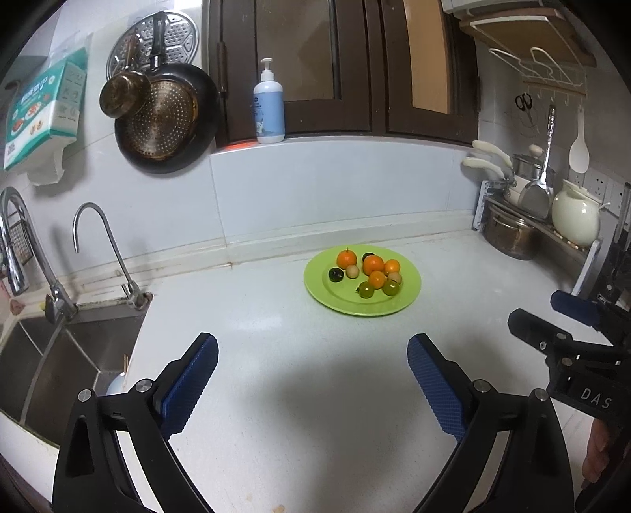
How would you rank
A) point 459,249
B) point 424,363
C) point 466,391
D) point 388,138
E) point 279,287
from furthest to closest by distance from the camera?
point 459,249
point 388,138
point 279,287
point 424,363
point 466,391

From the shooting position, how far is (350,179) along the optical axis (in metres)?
0.498

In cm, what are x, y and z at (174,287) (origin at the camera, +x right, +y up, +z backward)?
(-29.9, -4.3, -46.2)

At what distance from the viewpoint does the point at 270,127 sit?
407mm

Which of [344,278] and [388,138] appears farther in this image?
[388,138]

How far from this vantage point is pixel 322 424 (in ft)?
0.758

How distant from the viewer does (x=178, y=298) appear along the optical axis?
43.0 cm

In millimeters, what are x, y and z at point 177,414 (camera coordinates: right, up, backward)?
(-49, -53, -65)

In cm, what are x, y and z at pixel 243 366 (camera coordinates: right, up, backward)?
(-9.5, -13.6, -30.3)

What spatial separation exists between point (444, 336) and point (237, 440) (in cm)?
32.1

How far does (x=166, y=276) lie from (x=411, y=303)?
526mm

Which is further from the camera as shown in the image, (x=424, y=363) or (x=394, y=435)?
(x=394, y=435)

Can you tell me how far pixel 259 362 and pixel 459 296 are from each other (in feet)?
1.209

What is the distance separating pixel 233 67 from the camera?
35.9 centimetres

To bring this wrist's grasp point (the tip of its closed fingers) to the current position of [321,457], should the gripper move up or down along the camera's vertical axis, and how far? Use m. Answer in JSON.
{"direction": "down", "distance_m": 0.165}

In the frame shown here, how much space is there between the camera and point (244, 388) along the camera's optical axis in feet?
0.895

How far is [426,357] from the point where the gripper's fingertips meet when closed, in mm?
63

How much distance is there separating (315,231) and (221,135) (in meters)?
0.303

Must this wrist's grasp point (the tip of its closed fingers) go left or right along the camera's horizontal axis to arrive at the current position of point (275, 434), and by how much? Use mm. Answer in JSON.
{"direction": "left", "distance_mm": 41}

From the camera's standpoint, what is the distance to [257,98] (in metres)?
0.371

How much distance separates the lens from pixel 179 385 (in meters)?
0.071

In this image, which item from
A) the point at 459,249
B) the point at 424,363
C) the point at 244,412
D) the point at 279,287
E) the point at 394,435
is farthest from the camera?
the point at 459,249

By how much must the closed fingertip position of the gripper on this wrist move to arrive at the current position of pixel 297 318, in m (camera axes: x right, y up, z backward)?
(-0.023, -0.047, -0.248)

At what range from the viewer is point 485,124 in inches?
19.75

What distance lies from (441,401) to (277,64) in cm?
60.2

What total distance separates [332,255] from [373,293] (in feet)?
0.438

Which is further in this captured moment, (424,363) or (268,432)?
(268,432)
